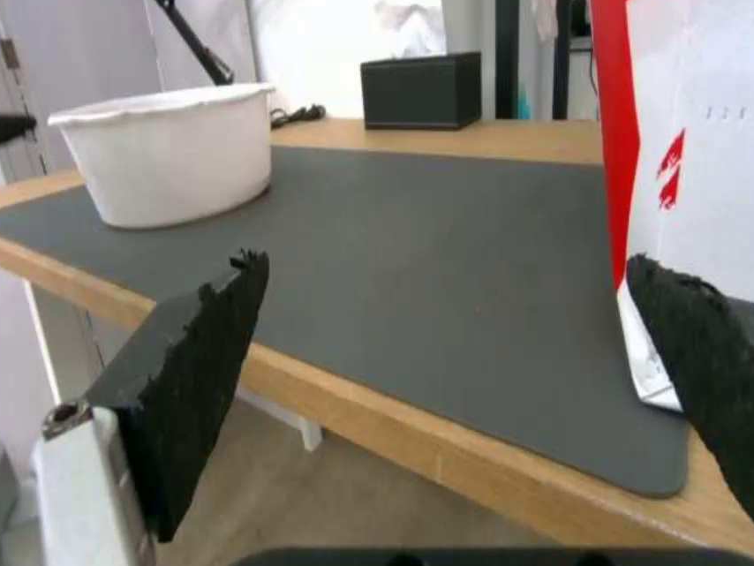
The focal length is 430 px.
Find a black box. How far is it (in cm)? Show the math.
Pixel: (415, 92)
Edge pixels: (362, 98), (480, 89)
Size in pixels = sqrt((480 - 362)^2 + (98 - 89)^2) = 118 px
Actual size: about 22.7 cm
Depth = focal length * actual size / size in pixels = 430 * 22.7 / 118 = 82.7 cm
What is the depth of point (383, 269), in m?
0.36
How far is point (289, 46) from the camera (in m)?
1.07
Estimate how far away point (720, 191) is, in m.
0.17
